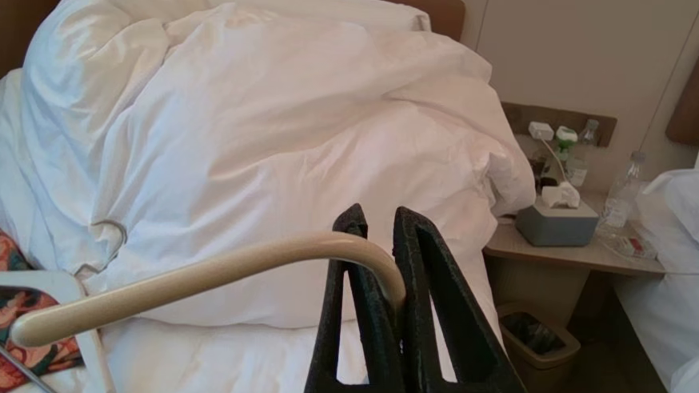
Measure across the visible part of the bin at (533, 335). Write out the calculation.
Real span ≈ 24.3 cm
Edge pixels: (514, 303), (563, 383)
Span in the image = √((563 - 514)² + (383 - 303)²) = 94 px
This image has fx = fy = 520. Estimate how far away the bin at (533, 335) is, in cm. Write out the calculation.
Distance = focal length · real span / span in the image = 520 · 24.3 / 94 = 134.4 cm
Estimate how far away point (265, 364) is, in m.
0.749
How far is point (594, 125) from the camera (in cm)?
149.6
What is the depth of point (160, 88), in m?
0.760
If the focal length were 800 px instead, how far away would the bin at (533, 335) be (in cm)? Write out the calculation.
Distance = focal length · real span / span in the image = 800 · 24.3 / 94 = 206.8 cm
